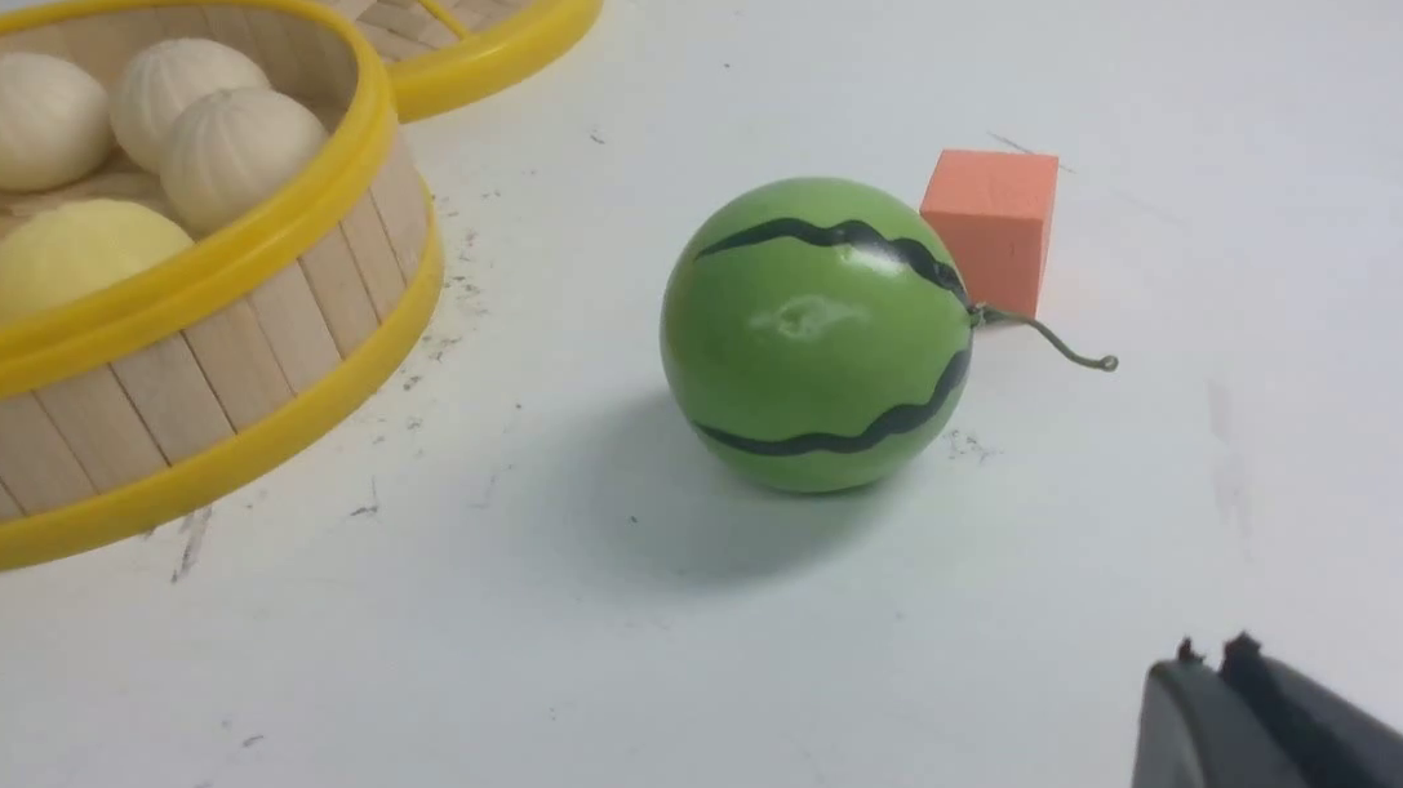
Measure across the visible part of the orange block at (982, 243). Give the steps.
Physical size ≈ 4.2 cm
Edge pixels: (975, 302), (994, 152)
Size in the image = √((994 - 975)² + (302 - 152)²) = 151 px
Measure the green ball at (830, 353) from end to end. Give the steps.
Physical size ≈ 7.2 cm
Edge pixels: (727, 206), (907, 462)
Size in the image = √((907 - 727)² + (462 - 206)²) = 313 px
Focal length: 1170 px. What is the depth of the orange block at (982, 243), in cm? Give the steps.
Depth = focal length × physical size / size in the image = 1170 × 4.2 / 151 = 32.5 cm
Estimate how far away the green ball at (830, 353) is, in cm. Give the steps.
Depth = focal length × physical size / size in the image = 1170 × 7.2 / 313 = 26.9 cm
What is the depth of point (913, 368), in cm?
25.5
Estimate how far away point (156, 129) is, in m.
0.375
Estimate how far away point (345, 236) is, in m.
0.321
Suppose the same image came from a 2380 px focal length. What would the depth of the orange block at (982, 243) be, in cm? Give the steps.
Depth = focal length × physical size / size in the image = 2380 × 4.2 / 151 = 66.2 cm
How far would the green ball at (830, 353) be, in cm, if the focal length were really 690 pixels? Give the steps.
Depth = focal length × physical size / size in the image = 690 × 7.2 / 313 = 15.9 cm
